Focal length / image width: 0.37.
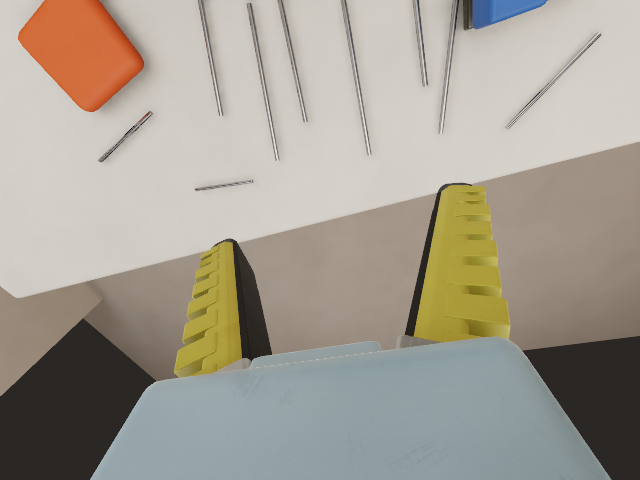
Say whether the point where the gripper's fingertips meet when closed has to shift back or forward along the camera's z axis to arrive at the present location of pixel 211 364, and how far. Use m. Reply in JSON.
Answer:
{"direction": "back", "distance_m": 0.068}

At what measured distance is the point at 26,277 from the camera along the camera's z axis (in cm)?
55.8

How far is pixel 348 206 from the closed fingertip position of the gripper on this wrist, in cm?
29.5

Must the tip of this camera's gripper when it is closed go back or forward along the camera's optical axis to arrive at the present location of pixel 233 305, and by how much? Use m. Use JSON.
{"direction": "back", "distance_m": 0.047}

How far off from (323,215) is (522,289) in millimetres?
1580

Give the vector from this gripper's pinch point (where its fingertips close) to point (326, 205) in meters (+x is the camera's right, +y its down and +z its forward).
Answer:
(0.003, -0.056, 0.288)

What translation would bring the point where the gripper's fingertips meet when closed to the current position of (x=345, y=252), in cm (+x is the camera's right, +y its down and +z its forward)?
(13.1, 7.1, 124.1)

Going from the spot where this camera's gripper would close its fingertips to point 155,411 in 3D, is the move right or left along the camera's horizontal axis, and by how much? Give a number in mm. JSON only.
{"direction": "left", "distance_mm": 42}

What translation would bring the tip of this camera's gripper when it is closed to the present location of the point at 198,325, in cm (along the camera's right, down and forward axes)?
(-5.0, 3.2, -5.4)

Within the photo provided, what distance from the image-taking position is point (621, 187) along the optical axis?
1119mm

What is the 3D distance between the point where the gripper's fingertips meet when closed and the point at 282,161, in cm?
28.7

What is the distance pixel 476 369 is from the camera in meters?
0.041

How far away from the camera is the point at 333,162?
0.389 meters

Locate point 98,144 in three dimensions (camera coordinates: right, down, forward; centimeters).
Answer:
(-34.3, -14.8, 39.2)

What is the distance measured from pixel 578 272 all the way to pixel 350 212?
1663 mm

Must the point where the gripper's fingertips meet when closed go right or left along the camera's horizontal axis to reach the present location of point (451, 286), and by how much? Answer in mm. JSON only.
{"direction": "right", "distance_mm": 28}

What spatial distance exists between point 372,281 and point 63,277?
50.49 inches

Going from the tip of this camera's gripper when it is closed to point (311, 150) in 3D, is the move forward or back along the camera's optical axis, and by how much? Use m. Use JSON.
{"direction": "forward", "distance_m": 0.241}

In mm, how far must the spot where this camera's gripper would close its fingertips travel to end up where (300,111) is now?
280

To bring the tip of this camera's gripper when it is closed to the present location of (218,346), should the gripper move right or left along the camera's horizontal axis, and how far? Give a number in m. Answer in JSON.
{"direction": "left", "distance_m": 0.039}
